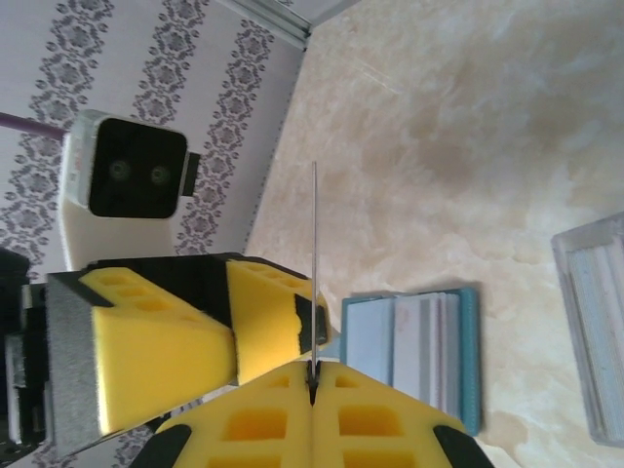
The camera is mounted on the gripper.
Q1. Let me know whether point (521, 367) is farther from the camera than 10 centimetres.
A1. yes

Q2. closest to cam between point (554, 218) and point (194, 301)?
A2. point (194, 301)

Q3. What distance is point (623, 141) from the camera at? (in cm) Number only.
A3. 23.3

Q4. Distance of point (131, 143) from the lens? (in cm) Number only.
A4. 15.8

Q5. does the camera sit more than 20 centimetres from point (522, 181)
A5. yes

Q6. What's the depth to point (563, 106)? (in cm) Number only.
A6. 26.9

